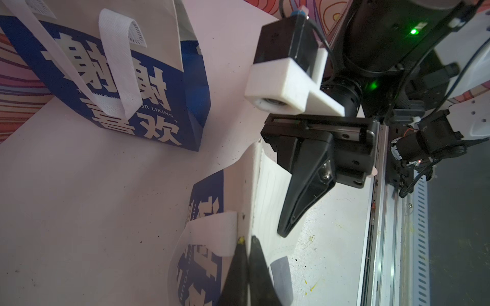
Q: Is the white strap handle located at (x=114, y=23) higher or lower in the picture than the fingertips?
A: higher
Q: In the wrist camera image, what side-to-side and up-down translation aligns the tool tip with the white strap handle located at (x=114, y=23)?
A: 113 mm left, then 113 mm up
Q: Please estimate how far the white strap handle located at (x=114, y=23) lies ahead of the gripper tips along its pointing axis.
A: approximately 116 mm
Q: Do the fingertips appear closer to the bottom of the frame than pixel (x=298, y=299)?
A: no
